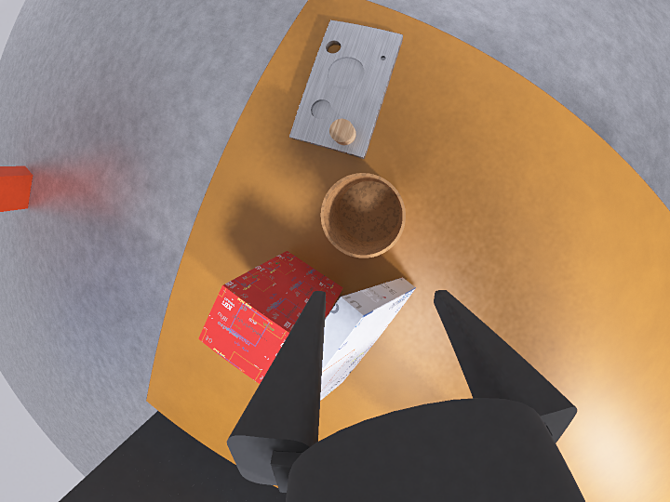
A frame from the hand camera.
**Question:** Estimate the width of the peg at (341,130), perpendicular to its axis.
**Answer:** approximately 1 inch

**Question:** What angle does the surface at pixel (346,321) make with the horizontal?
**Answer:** approximately 18°

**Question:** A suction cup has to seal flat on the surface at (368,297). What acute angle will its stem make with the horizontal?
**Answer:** approximately 0°

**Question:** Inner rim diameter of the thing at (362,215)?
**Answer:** approximately 3 inches

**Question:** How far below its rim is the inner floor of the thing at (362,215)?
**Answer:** approximately 3 inches

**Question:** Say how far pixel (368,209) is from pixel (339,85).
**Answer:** approximately 6 inches

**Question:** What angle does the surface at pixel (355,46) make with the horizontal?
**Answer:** approximately 0°

